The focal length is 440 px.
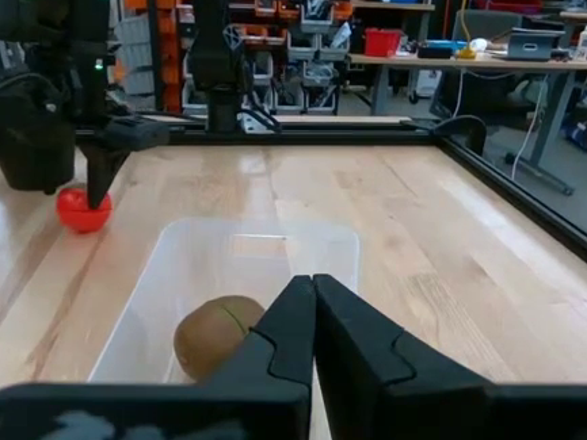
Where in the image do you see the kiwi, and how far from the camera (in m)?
[217, 333], 0.273 m

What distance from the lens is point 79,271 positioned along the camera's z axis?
0.39 meters

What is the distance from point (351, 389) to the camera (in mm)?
72

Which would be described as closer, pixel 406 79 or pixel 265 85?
pixel 265 85

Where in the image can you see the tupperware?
(239, 249)

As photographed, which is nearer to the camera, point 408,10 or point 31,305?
point 31,305

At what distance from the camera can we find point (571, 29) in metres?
3.19

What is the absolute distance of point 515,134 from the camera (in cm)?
355.8

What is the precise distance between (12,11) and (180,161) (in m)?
0.36

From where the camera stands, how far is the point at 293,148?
2.363 ft

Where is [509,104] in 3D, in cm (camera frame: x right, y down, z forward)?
(137.2, -73.7, 286.2)

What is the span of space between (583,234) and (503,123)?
2.74m

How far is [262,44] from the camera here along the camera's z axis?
2102mm

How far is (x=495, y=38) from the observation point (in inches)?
104.14

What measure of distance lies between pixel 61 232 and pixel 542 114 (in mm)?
3337

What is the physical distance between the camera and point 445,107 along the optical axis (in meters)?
2.92

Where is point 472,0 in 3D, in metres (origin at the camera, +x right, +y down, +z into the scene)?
(1.471, -1.813, 3.665)

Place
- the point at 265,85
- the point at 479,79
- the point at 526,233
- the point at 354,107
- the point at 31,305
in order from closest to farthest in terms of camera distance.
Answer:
the point at 31,305
the point at 526,233
the point at 265,85
the point at 479,79
the point at 354,107

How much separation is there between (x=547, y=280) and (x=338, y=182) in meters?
0.28
